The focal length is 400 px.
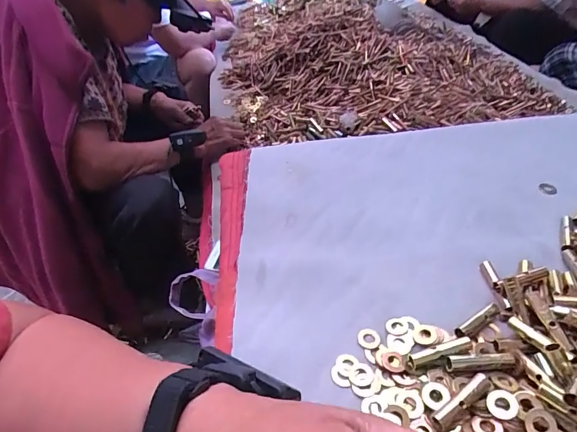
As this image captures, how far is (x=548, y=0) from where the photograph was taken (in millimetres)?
1454

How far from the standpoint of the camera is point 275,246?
1.153 ft

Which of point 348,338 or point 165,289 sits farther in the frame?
point 165,289

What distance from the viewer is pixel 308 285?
0.324 meters

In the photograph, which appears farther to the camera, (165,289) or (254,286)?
(165,289)

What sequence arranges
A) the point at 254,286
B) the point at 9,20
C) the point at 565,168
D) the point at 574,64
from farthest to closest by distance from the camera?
the point at 574,64
the point at 9,20
the point at 565,168
the point at 254,286

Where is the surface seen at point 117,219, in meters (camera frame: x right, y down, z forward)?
(-0.300, 0.007, 0.701)

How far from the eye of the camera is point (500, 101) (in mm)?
915

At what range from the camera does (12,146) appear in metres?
0.689

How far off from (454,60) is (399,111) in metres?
0.363

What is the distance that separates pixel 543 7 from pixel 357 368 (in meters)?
1.715

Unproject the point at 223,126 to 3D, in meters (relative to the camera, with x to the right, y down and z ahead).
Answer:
(-0.138, -0.191, 0.849)

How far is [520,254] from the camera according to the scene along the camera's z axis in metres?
0.346

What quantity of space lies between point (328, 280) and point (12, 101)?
620 millimetres

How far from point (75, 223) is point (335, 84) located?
0.663m

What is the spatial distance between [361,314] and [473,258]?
11.9 cm

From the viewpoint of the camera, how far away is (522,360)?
0.264m

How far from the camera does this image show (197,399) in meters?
0.200

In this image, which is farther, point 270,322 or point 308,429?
point 270,322

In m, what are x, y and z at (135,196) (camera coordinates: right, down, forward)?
(-0.274, -0.036, 0.717)

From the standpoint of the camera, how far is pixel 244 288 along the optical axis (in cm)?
32.6

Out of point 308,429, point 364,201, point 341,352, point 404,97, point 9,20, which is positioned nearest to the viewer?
point 308,429

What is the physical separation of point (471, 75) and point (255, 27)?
0.855m
